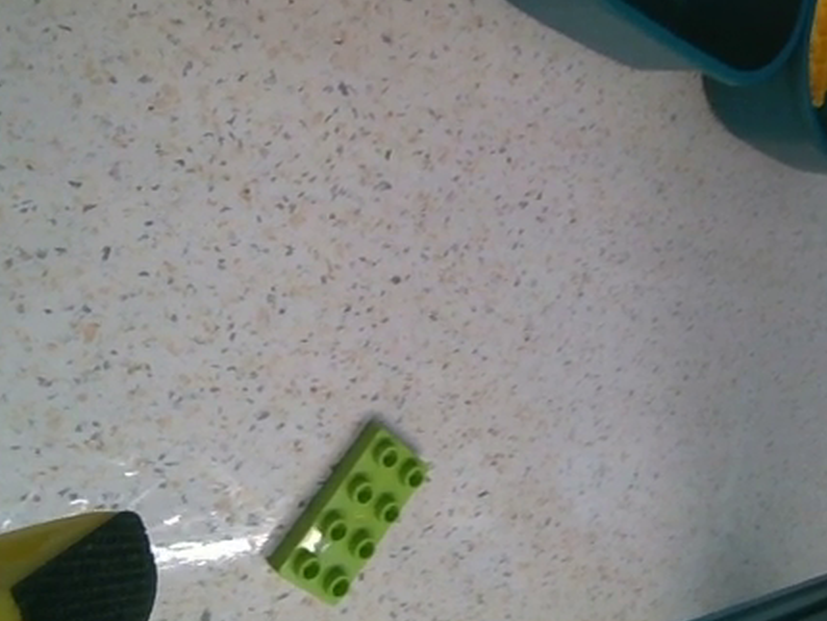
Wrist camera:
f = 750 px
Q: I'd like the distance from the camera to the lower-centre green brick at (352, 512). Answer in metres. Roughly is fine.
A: I'd say 0.28 m.
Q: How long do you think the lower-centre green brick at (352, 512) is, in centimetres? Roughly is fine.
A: It comes to about 6 cm.
